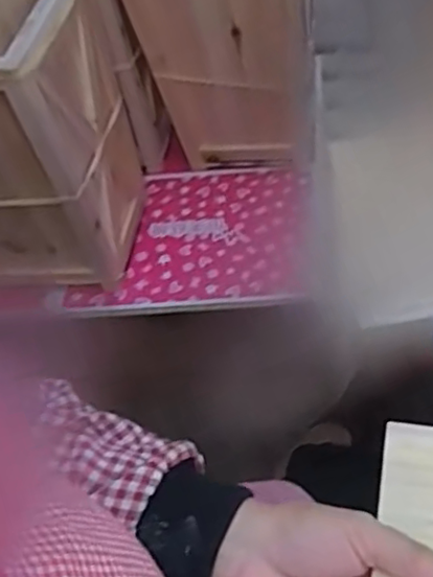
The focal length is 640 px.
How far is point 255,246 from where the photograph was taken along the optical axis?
38.59 inches

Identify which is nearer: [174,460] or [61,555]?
[61,555]

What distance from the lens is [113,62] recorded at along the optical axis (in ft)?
3.087

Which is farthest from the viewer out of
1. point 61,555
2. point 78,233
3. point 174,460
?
point 78,233

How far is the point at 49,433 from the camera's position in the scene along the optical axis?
0.377m

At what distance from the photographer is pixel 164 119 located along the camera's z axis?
43.53 inches

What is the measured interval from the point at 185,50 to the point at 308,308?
0.491 m

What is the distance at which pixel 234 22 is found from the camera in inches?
34.89

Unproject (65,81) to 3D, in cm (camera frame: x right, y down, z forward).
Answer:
(-16.8, -23.8, 77.7)

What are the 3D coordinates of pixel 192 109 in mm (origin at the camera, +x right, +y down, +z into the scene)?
(-32, -278, 1018)

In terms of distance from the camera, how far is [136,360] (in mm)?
1268

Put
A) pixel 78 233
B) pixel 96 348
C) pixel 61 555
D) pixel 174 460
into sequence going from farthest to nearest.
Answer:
pixel 96 348
pixel 78 233
pixel 174 460
pixel 61 555

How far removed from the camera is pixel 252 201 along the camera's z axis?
1.040 meters

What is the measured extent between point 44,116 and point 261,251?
0.375 m

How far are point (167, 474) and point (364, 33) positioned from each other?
5.617 feet

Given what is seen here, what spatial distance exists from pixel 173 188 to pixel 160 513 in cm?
80.2

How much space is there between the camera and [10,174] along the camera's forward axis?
0.802 metres

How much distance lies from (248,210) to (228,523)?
725 mm

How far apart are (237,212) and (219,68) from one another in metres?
0.217

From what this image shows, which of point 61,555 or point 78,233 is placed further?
point 78,233

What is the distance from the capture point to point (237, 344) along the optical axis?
47.84 inches

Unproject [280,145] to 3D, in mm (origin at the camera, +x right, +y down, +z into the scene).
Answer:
(109, -235, 1057)
